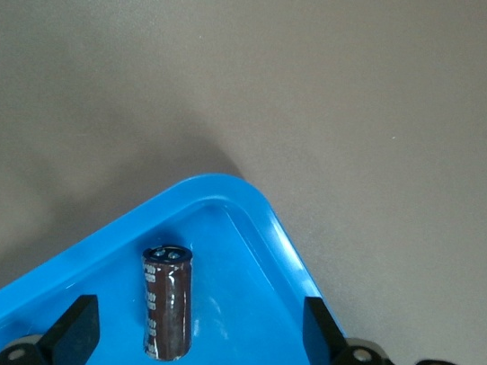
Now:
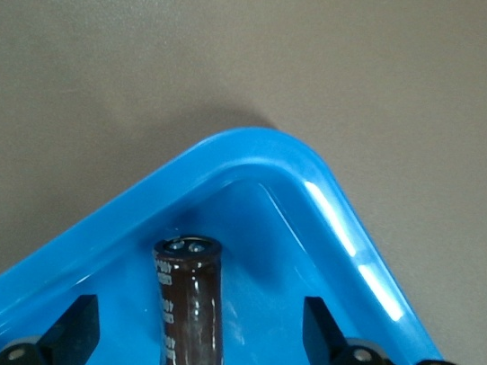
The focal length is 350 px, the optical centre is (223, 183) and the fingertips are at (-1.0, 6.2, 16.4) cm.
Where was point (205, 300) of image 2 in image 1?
[178, 293]
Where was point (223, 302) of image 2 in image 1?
[192, 295]
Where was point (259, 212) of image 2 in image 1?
[223, 230]
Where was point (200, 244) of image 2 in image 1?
[177, 253]
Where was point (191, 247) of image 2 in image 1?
[170, 255]
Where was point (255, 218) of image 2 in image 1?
[220, 234]
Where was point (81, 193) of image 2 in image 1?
[87, 212]
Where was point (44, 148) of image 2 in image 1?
[60, 176]
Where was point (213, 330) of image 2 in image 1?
[184, 315]
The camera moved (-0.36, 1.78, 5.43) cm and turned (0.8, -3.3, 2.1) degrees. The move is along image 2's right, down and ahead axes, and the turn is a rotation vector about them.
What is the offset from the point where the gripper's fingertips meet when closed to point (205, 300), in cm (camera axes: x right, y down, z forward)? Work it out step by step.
Match in image 1: (178, 293)
Lens distortion: small
Corrected for the turn = (178, 293) rotated by (-0.8, 3.3, -2.1) degrees = (202, 299)
Shift in x = 202 - 205 = -3 px, too small to triangulate
Estimated depth: about 14.0 cm
Right of the camera = (x - centre x) * depth / focal length = (205 - 223) * 14.0 / 350 = -0.7 cm
Down from the camera = (y - centre y) * depth / focal length = (300 - 183) * 14.0 / 350 = 4.7 cm
From the fingertips = (right, down, depth) - fingertips = (-0.7, 4.7, 14.0) - (-1.0, 6.2, 16.4) = (0.3, -1.5, -2.4) cm
Between the fingers? maybe
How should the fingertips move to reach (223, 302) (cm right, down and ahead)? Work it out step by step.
Match in image 1: (192, 295)
Lens distortion: small
Corrected for the turn = (192, 295) rotated by (-0.8, 3.3, -2.1) degrees = (216, 301)
Shift in x = 216 - 223 = -7 px, too small to triangulate
Estimated depth: about 17.0 cm
Right of the camera = (x - centre x) * depth / focal length = (223 - 223) * 17.0 / 350 = 0.0 cm
Down from the camera = (y - centre y) * depth / focal length = (302 - 183) * 17.0 / 350 = 5.8 cm
From the fingertips = (right, down, depth) - fingertips = (0.0, 5.8, 17.0) - (-1.0, 6.2, 16.4) = (1.0, -0.4, 0.6) cm
Between the fingers? maybe
